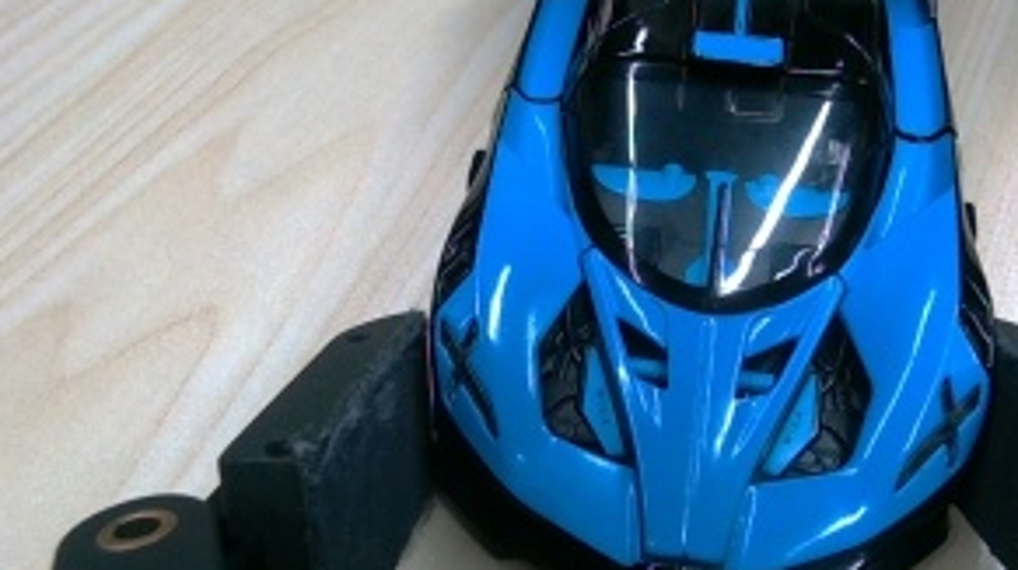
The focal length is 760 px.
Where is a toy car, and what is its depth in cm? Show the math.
Position in the image: (715, 344)
Endpoints: (461, 215), (987, 330)
Apparent size = √((987 - 461)² + (330 - 215)²) = 538 px
True size ≈ 6.0 cm
Depth = focal length × true size / apparent size = 760 × 6.0 / 538 = 8.5 cm
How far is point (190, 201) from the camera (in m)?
0.128
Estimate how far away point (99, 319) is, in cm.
11.7
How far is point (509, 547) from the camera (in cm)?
9.1
